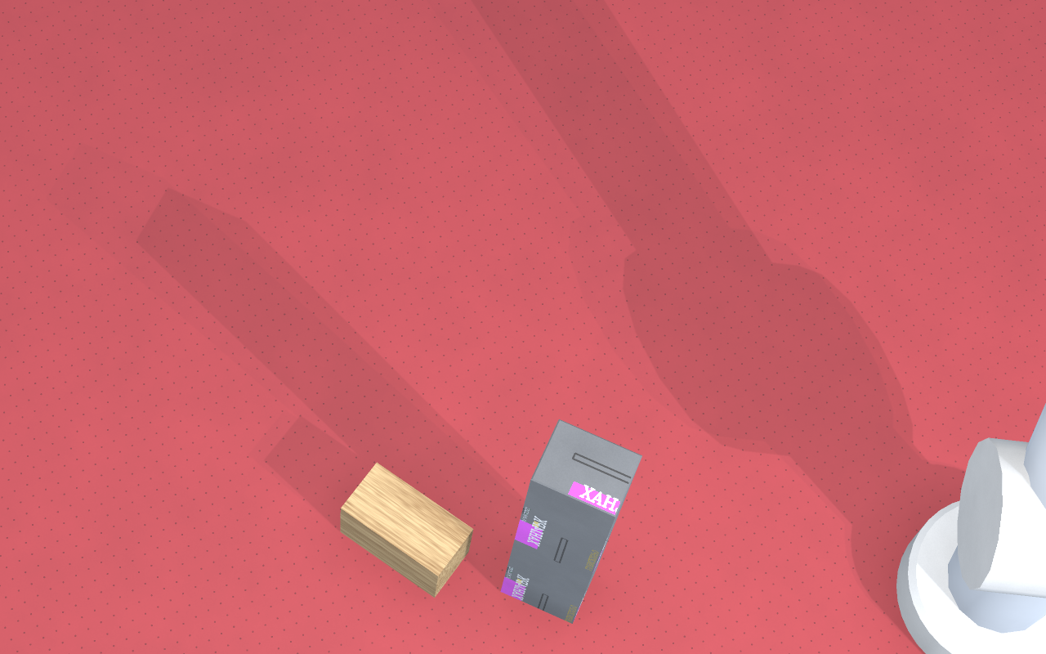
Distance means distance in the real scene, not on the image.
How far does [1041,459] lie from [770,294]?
29.7 centimetres

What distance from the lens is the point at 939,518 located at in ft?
4.00

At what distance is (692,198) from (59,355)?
43.4 centimetres

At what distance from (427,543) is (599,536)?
0.499ft

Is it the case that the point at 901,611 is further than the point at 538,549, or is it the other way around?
the point at 901,611

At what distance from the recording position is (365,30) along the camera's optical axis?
1.37 m

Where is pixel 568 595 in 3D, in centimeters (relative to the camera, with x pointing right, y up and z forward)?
(2.7, -15.9, 116.3)

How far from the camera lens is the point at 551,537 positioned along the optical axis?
42.95 inches

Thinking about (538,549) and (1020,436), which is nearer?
(538,549)

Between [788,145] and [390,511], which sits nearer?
[390,511]

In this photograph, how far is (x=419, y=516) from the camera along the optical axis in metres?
1.18

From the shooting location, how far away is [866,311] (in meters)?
1.31

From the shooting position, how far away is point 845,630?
1.22 metres

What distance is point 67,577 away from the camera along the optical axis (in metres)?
1.19

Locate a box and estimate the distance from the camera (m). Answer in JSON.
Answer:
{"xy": [568, 519], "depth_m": 1.056}

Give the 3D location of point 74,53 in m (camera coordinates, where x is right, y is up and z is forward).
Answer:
(-0.307, 0.187, 1.343)

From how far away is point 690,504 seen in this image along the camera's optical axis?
1.25 metres

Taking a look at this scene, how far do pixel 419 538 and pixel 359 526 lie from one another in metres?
0.04
